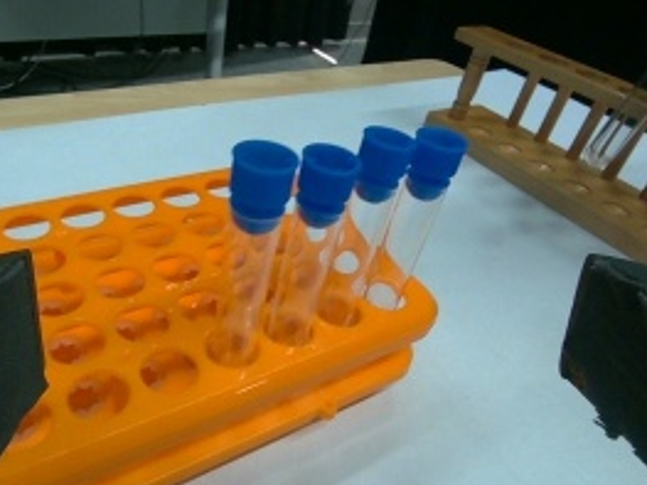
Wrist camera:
Operator: what is distance between the orange tube rack @ (99, 363) and the wooden rack @ (616, 166)
In centimeters, please.
Robot: Roughly 39.4 centimeters.
Operator: Tell me how far into the scene the wooden rack @ (616, 166) sits, measured from the camera. In centimeters, please.
Robot: Roughly 41.9 centimeters.
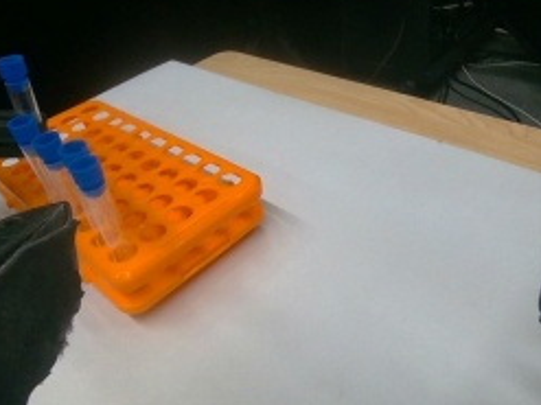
Operator: what is distance between the spot at pixel (388, 114) and the orange rack @ (174, 189)
In centimeters, please.
Robot: Roughly 27.5 centimeters.
Operator: Tell me how far into the scene the orange rack @ (174, 189) sits, measured from the camera. In centimeters, please.
Robot: Roughly 33.6 centimeters.
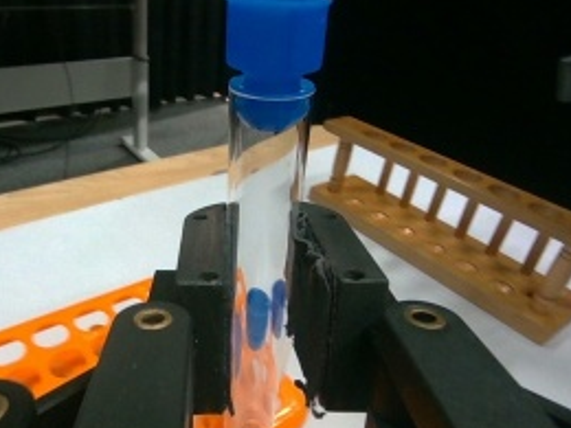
Operator: what is distance between the spot at pixel (69, 121) and the blue cap @ (277, 34)
In centimeters, please.
Robot: Roughly 233.6 centimeters.
Operator: Tell me how far into the scene the spot at pixel (106, 73) sits, measured from the camera. In centimeters, please.
Robot: Roughly 172.8 centimeters.
